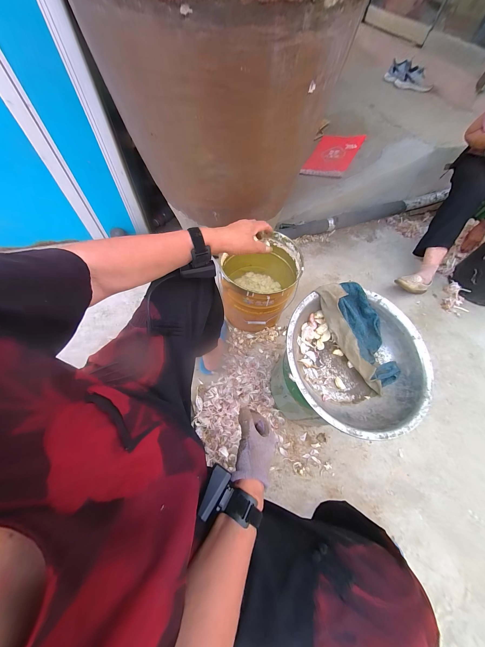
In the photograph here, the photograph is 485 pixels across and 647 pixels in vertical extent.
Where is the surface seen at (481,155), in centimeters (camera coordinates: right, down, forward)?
(115.3, -80.9, 102.3)

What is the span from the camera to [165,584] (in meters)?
0.191

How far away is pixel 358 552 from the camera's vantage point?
30.5cm

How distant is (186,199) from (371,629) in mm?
1068

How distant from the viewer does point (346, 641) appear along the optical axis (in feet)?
0.829

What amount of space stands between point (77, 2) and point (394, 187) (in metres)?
1.642

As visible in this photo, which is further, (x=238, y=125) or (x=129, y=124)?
(x=129, y=124)

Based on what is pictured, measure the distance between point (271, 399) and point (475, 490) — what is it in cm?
83.0

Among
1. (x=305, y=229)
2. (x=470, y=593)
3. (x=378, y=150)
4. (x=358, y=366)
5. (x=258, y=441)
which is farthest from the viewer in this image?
(x=378, y=150)

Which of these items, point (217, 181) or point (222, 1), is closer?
point (222, 1)

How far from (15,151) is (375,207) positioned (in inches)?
73.74

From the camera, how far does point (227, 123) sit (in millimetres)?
563

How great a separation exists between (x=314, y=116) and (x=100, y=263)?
729mm

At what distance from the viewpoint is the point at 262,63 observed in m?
0.462

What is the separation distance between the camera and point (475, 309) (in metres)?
1.163

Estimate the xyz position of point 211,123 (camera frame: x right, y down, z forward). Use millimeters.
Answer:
(-84, -534, 565)

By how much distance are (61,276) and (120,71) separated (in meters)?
0.648

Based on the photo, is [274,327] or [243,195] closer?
[243,195]

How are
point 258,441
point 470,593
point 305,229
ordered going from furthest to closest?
point 305,229 > point 470,593 > point 258,441

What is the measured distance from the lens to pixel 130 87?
0.561 m

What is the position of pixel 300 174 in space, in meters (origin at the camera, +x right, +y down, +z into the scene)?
(0.392, -1.002, 1.428)

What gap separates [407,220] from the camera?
1457 mm

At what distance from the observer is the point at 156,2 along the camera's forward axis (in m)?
0.391
